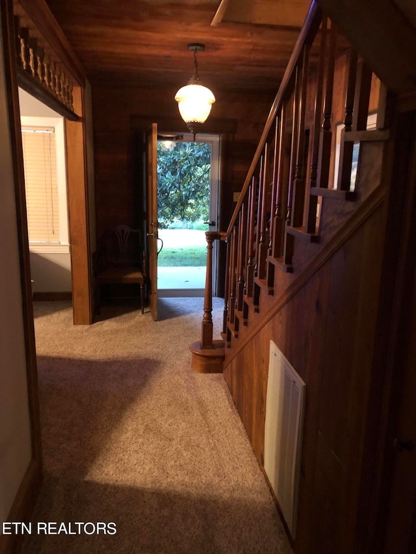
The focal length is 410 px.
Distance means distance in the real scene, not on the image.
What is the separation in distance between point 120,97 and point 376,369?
13.8 ft

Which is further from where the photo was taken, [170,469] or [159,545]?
[170,469]

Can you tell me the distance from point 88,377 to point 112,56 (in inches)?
105

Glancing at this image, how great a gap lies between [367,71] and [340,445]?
1062 millimetres

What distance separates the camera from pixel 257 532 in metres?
1.66

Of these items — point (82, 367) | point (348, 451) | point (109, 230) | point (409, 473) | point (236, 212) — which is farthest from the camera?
point (109, 230)

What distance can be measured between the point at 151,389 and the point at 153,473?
83 centimetres

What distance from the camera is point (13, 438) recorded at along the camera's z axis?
153cm

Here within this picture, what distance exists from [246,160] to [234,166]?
0.48 feet

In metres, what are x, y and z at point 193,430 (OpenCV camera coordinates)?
(-0.08, 0.89, 2.34)

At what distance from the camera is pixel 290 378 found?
159cm

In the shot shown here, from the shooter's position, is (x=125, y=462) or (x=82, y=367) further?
(x=82, y=367)

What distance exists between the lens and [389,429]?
1.02 m

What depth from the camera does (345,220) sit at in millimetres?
1160

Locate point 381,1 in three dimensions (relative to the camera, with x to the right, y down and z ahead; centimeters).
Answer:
(31, -49, 72)

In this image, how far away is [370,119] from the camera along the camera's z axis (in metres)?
2.85

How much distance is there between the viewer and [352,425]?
1122 mm

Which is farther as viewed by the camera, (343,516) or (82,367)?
(82,367)

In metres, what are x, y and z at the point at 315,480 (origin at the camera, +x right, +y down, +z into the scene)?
(0.36, 0.68, 1.36)

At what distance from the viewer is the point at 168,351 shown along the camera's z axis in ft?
11.3

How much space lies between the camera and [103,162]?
4.47 meters

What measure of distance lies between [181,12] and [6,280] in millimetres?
2104

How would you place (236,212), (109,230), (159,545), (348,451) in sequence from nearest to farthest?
(348,451)
(159,545)
(236,212)
(109,230)
